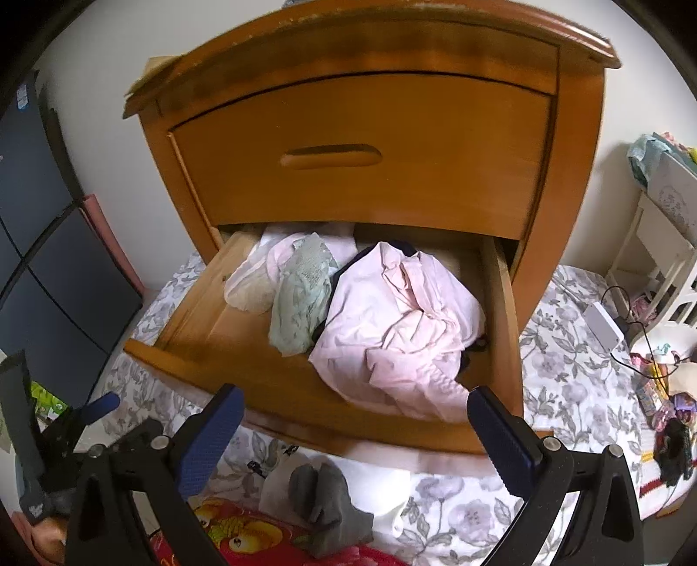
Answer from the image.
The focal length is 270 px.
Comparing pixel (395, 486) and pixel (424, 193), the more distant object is pixel (395, 486).
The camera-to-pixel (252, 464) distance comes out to 366mm.
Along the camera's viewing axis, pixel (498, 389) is 212mm out.
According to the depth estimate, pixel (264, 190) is 265mm from the camera.
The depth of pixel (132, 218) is 923mm.
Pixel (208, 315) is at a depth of 322mm.
